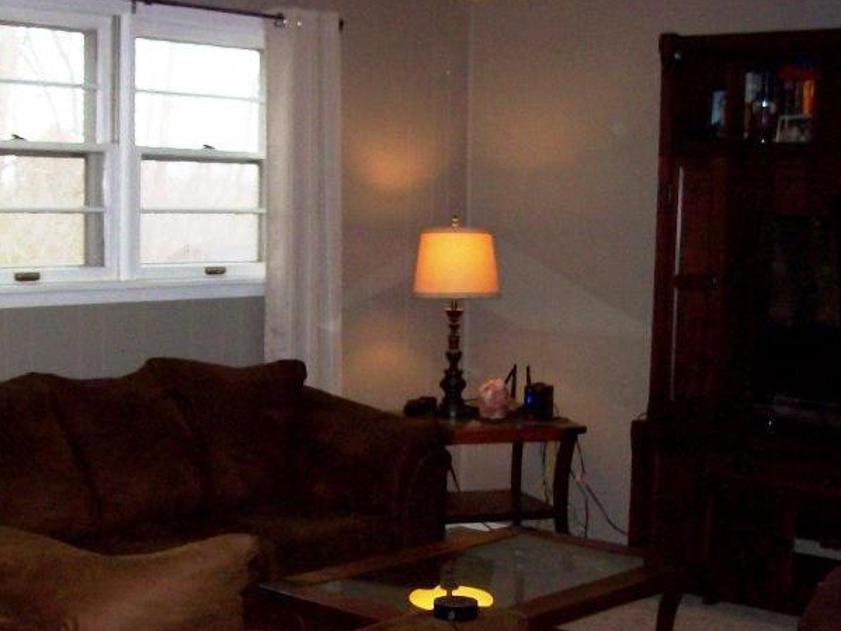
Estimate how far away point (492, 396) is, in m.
6.296
